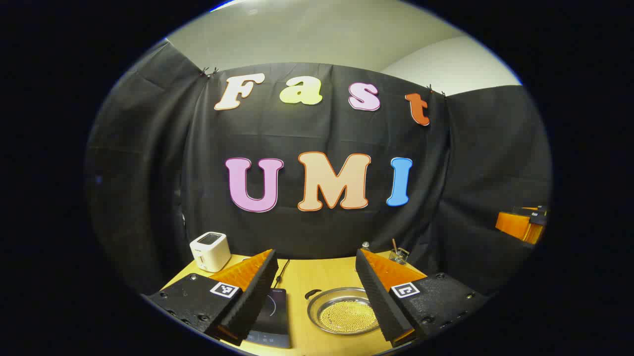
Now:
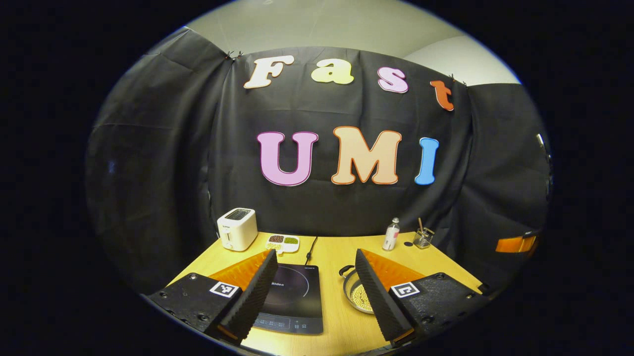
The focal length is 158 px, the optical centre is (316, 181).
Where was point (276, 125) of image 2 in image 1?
[244, 150]
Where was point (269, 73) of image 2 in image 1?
[239, 93]
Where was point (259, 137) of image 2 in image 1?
[227, 163]
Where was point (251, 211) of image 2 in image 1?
[223, 236]
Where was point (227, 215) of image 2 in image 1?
[199, 239]
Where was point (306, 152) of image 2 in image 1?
[272, 179]
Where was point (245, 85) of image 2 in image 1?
[216, 106]
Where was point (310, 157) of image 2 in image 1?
[276, 185]
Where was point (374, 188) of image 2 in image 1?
[343, 213]
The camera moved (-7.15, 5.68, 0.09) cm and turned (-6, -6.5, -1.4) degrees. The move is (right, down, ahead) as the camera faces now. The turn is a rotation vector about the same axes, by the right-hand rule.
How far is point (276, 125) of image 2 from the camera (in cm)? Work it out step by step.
Match in image 1: (244, 150)
Lens distortion: too large to triangulate
Depth by eye: about 68.9 cm
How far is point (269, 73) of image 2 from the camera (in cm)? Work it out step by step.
Match in image 1: (239, 93)
Lens distortion: too large to triangulate
Depth by eye: about 66.5 cm
